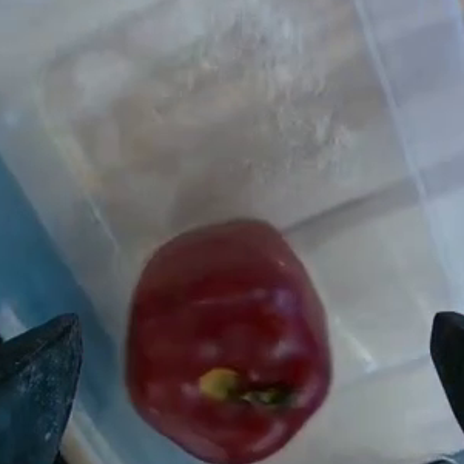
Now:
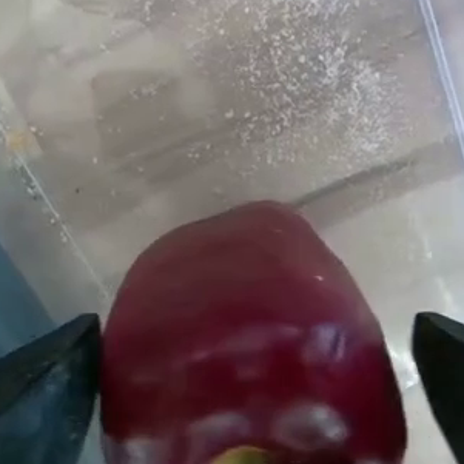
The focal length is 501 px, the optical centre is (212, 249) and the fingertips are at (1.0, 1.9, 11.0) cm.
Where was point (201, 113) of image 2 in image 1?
[225, 160]
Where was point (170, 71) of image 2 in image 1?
[203, 130]
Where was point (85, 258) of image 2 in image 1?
[130, 268]
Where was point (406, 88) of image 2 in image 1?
[375, 142]
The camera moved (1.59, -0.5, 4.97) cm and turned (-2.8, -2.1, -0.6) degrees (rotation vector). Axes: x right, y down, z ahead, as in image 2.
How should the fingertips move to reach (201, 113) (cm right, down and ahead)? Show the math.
Match in image 1: (225, 160)
Lens distortion: small
With the camera's turn undone = (225, 160) rotated by (2.8, 2.1, 0.6) degrees = (245, 135)
Parallax in x = 245 - 201 = 44 px
Pixels from centre = 245 - 212 = 33 px
Depth = (focal length * move right - pixels from centre * move ahead) / parallax = (501 * 1.59 - 33 * 4.97) / 44 = (796.59 - 164.01) / 44 = 632.58 / 44 = 14.4 cm
Right of the camera = (x - centre x) * depth / focal length = (201 - 212) * 14.4 / 501 = -0.3 cm
Down from the camera = (y - centre y) * depth / focal length = (113 - 249) * 14.4 / 501 = -3.9 cm
From the fingertips = (right, down, depth) - fingertips = (-0.3, -3.9, 14.4) - (1.0, 1.9, 11.0) = (-1.3, -5.8, 3.4) cm
Between the fingers? no
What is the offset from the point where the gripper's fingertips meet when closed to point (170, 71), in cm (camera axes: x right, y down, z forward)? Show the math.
Match in image 1: (203, 130)
Lens distortion: small
With the camera's turn undone = (203, 130) rotated by (2.8, 2.1, 0.6) degrees = (223, 104)
Parallax in x = 223 - 170 = 53 px
Pixels from centre = 223 - 212 = 11 px
Depth = (focal length * move right - pixels from centre * move ahead) / parallax = (501 * 1.59 - 11 * 4.97) / 53 = (796.59 - 54.67) / 53 = 741.92 / 53 = 14.0 cm
Right of the camera = (x - centre x) * depth / focal length = (170 - 212) * 14.0 / 501 = -1.2 cm
Down from the camera = (y - centre y) * depth / focal length = (71 - 249) * 14.0 / 501 = -5.0 cm
From the fingertips = (right, down, depth) - fingertips = (-1.2, -5.0, 14.0) - (1.0, 1.9, 11.0) = (-2.2, -6.9, 3.0) cm
Between the fingers? no
